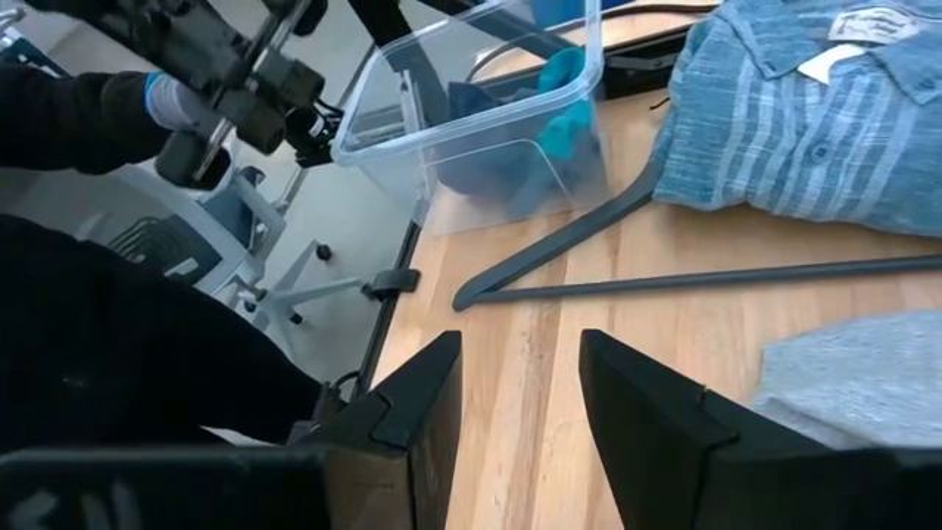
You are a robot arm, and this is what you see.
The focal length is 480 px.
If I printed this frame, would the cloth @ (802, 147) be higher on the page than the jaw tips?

Yes.

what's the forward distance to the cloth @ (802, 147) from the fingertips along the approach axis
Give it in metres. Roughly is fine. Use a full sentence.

The forward offset of the cloth @ (802, 147) from the gripper's fingertips along the approach axis is 0.23 m.

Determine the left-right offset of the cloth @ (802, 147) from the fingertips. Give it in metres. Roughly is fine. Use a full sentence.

The lateral move that lines the hand up with the cloth @ (802, 147) is 0.21 m right.

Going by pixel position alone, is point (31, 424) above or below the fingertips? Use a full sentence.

Point (31, 424) appears below the fingertips in the camera image.

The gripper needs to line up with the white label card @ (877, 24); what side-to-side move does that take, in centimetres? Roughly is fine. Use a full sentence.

The sideways correction needed to align the end effector with the white label card @ (877, 24) is 29 cm right.

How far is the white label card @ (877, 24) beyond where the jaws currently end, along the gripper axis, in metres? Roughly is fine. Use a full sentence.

Moving straight along its axis, the tool tip reaches the level of the white label card @ (877, 24) after 0.29 m.

